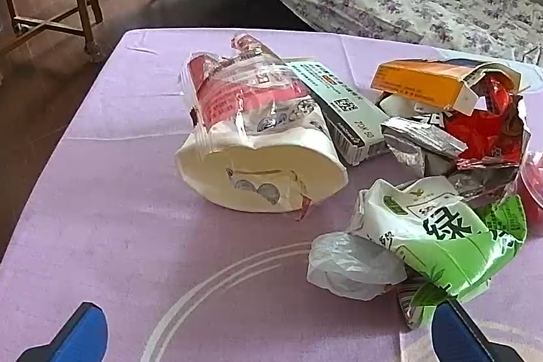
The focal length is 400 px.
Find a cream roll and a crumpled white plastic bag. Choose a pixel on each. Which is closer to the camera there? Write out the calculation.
Cream roll: at (258, 146), depth ≈ 19.3 cm
Crumpled white plastic bag: at (351, 263), depth ≈ 16.5 cm
Compare the depths: 16.5 < 19.3
Answer: crumpled white plastic bag
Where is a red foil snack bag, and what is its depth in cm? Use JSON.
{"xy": [485, 134], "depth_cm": 21.1}
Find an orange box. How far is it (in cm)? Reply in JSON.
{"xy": [426, 81], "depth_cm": 23.5}
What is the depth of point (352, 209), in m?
0.231
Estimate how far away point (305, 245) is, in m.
0.213
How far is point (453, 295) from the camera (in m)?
0.131
